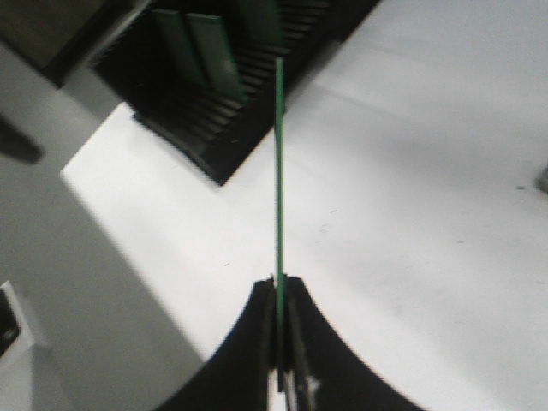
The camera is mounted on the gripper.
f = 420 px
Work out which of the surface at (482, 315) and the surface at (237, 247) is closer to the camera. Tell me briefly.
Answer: Looks like the surface at (482, 315).
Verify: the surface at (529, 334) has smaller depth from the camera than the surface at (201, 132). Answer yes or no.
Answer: Yes
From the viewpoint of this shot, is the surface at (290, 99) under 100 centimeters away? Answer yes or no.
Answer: Yes
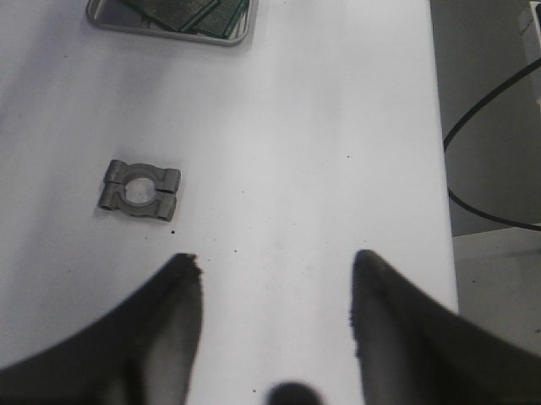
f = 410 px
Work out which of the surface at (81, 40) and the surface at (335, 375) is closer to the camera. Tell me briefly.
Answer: Looks like the surface at (335, 375).
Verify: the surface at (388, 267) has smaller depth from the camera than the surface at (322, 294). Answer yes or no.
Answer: Yes
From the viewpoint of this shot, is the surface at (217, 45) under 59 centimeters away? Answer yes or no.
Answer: Yes
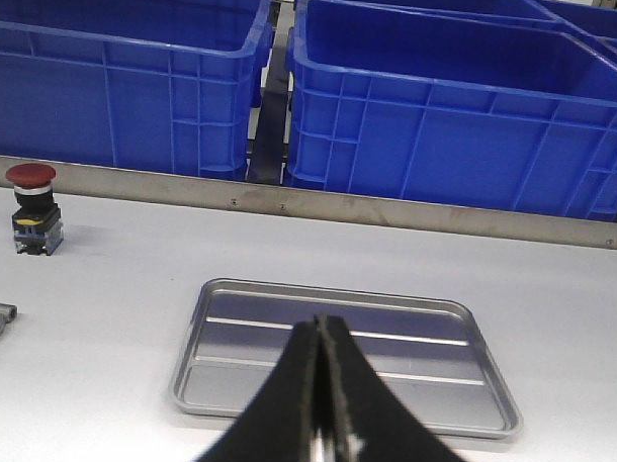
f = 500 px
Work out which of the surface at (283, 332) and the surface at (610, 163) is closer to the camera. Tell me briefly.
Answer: Looks like the surface at (283, 332).
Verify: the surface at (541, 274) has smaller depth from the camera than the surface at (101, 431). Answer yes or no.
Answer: No
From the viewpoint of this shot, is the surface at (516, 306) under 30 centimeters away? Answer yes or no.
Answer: No
